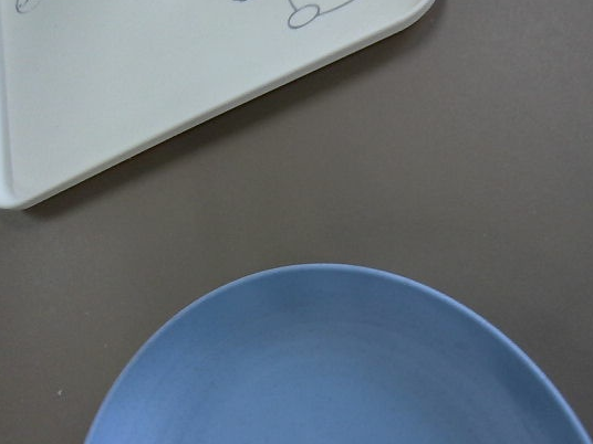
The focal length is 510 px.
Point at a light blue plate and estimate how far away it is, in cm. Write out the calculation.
Position in the image: (310, 383)
Edge pixels: (111, 390), (555, 390)
Size in pixels = 555 - 111 = 444 px
Actual size ≈ 18.6 cm
Depth = focal length * actual size / size in pixels = 510 * 18.6 / 444 = 21.4 cm
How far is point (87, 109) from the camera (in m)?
0.317
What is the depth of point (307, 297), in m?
0.225
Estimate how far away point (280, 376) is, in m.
0.233
